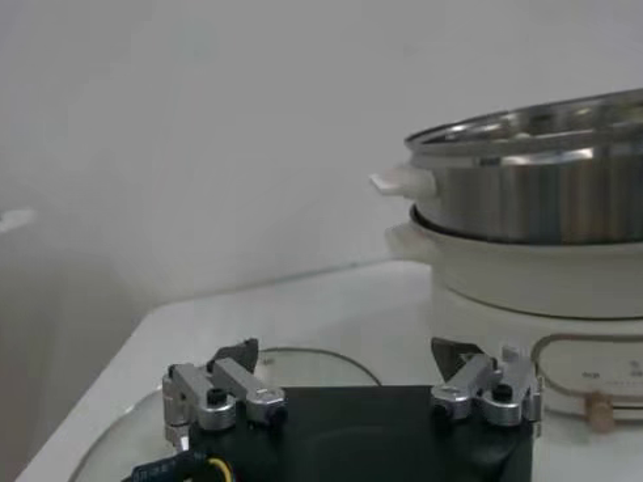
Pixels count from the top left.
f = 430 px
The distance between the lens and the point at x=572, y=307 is 30.0 centimeters.
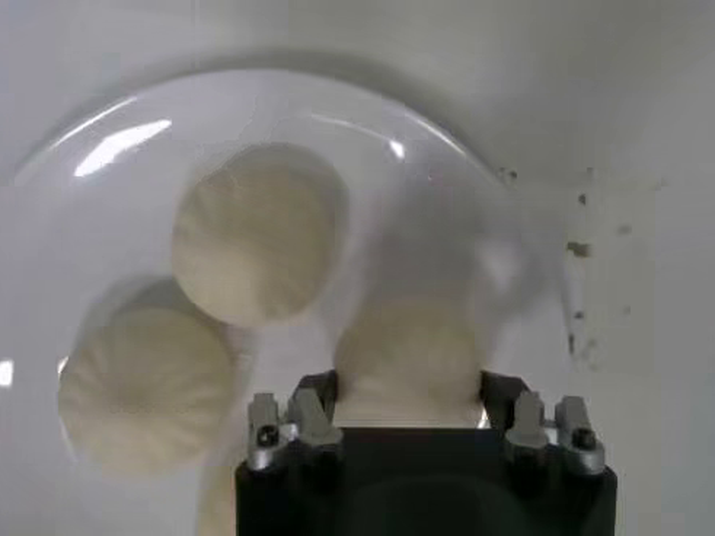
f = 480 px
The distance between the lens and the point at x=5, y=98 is 25.9 centimeters.
